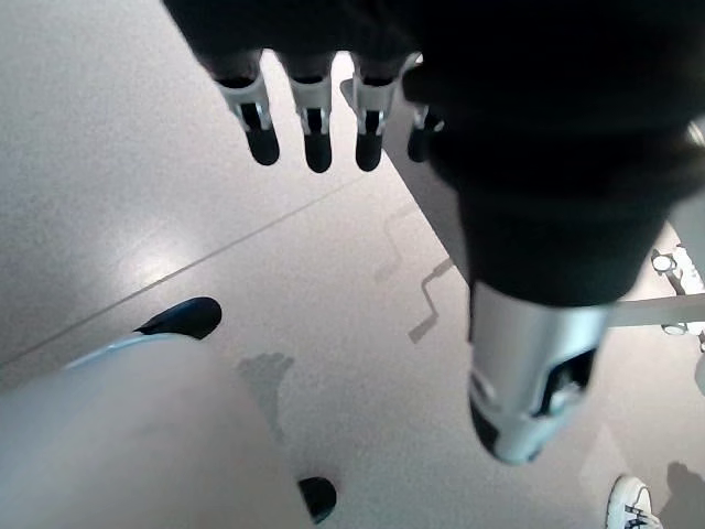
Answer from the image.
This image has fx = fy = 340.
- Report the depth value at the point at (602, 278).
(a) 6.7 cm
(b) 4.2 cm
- a
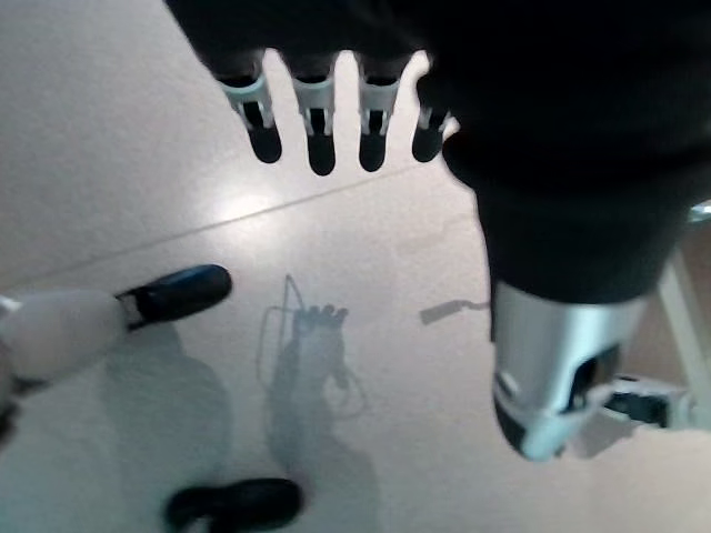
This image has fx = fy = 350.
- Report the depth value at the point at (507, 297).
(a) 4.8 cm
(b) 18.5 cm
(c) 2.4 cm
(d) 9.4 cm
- d
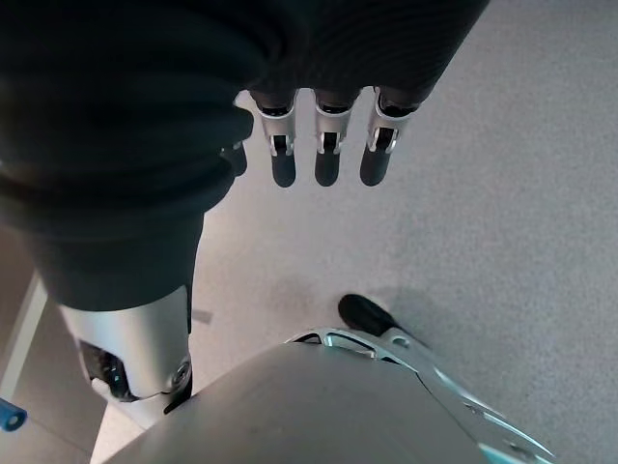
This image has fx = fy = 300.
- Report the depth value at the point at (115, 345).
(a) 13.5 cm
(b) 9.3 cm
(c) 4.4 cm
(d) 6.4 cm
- b
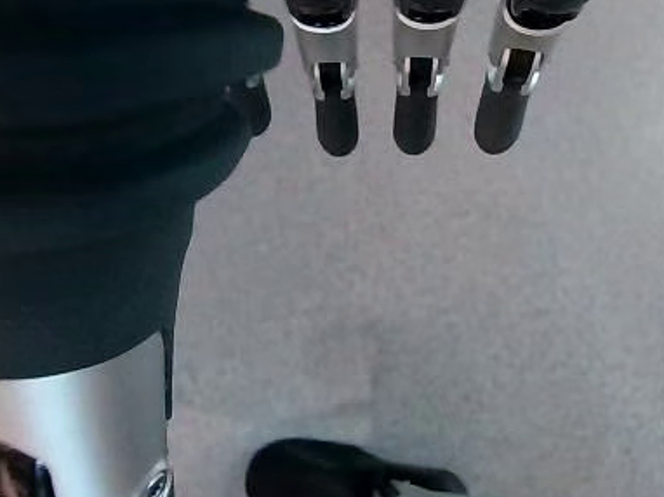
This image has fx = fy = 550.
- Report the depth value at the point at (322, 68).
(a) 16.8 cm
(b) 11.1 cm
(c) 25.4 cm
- a
